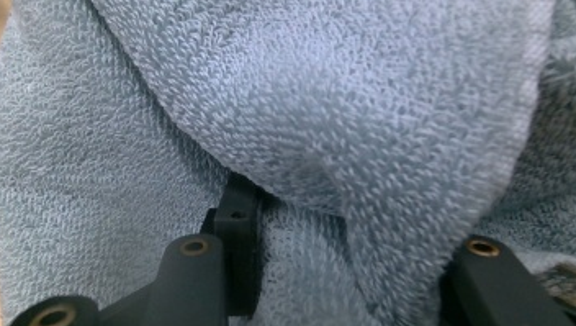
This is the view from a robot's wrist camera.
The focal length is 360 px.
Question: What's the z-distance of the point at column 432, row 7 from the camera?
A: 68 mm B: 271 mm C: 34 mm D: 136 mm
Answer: A

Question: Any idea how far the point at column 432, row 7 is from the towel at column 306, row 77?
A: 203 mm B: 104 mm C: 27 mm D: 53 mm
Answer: C

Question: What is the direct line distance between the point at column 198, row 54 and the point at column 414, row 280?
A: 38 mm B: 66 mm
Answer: B

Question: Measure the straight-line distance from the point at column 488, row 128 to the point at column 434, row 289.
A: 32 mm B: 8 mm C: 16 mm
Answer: A

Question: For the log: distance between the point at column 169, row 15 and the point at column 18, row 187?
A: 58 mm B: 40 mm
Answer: A

